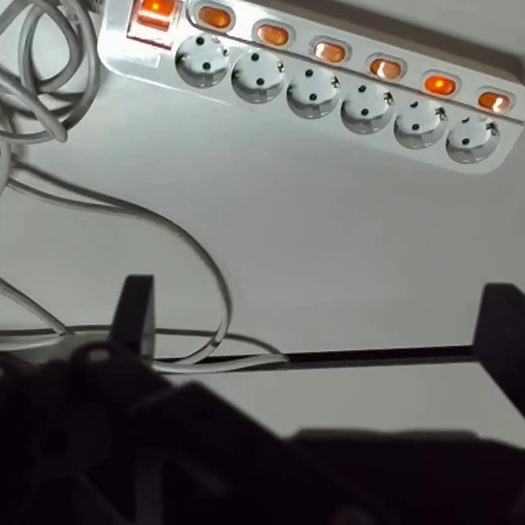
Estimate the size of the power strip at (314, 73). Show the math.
True span ~ 31.5 cm
Endpoints: (104, 10), (520, 135)
Span in pixels = sqrt((520 - 104)**2 + (135 - 10)**2) = 434 px
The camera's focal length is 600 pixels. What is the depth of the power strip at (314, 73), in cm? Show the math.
Depth = focal length * true span / span in pixels = 600 * 31.5 / 434 = 43.5 cm
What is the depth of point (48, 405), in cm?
11.1
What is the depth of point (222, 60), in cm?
44.3
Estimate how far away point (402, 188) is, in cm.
52.2
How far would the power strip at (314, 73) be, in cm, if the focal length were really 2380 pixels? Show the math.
Depth = focal length * true span / span in pixels = 2380 * 31.5 / 434 = 172.7 cm
